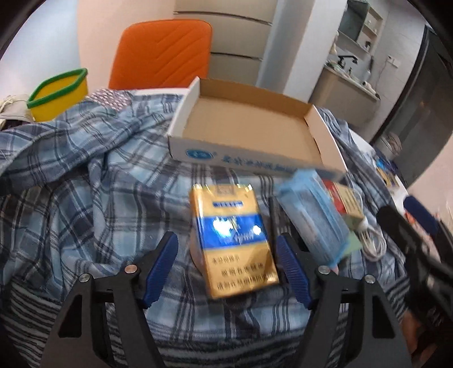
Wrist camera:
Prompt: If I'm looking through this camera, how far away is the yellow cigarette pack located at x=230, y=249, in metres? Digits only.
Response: 0.117

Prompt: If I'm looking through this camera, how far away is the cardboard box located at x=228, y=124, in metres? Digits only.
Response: 0.264

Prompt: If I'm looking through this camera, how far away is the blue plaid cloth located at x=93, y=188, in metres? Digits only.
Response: 0.140

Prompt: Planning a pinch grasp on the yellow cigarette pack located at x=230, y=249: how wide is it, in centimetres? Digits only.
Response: 6.1

